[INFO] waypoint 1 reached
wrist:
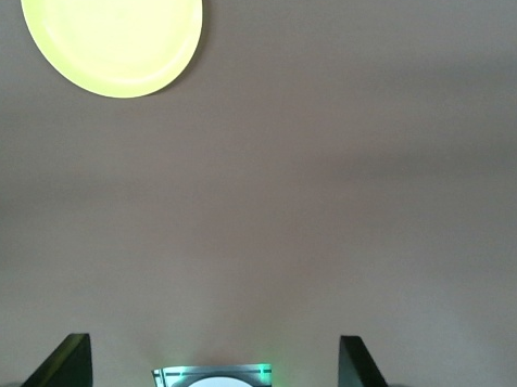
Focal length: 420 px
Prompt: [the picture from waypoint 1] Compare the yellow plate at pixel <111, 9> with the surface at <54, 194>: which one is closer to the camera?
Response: the yellow plate at pixel <111, 9>

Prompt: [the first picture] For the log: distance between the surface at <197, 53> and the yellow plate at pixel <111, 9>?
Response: 10.0 cm

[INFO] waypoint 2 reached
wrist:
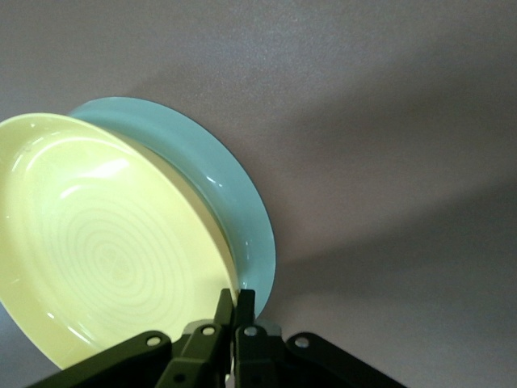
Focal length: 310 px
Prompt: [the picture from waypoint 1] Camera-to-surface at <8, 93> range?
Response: 47.9 cm

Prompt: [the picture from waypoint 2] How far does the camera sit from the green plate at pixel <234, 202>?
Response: 17.2 cm

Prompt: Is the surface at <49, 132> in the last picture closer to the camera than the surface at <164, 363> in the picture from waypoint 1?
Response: yes

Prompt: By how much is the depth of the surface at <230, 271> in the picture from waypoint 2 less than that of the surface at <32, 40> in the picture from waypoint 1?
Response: 30.5 cm

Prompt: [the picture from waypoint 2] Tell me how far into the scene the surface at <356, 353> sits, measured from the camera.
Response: 18.6 cm

